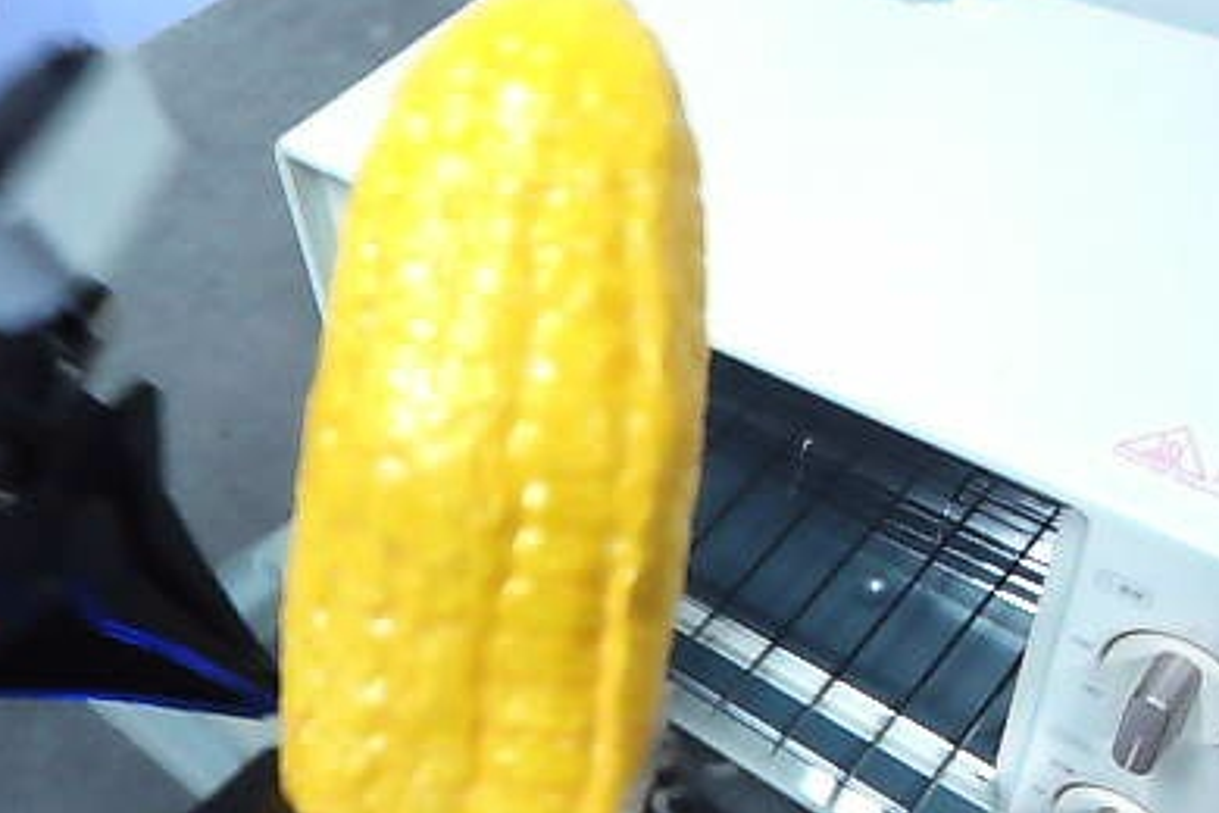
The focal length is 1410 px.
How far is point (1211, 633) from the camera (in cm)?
34.1
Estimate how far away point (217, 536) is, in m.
0.645
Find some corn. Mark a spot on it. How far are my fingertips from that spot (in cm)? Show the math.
Where the fingertips would meet: pixel (461, 786), depth ≈ 13.4 cm
Corn: pixel (504, 417), depth ≈ 10.7 cm
Forward = object depth - fingertip depth = 10.7 - 13.4 = -2.7 cm
Right of the fingertips ≈ 0.3 cm
Down from the fingertips ≈ -3.3 cm
Total distance = √(forward² + right² + down²) = √((-2.7)² + 0.3² + (-3.3)²) = 4.3 cm
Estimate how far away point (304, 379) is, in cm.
70.9
